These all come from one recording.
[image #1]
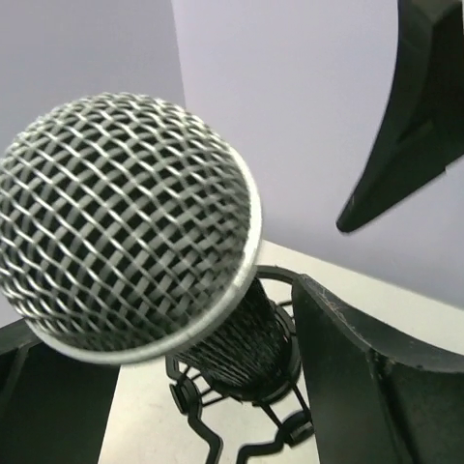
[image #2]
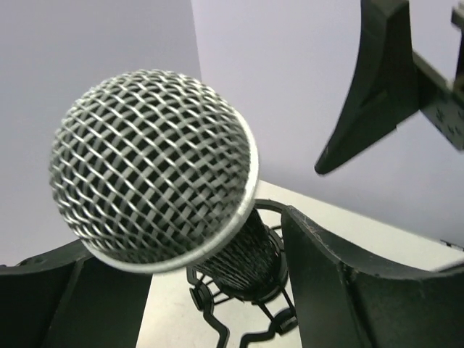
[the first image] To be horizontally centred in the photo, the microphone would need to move right.
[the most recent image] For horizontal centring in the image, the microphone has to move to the right.
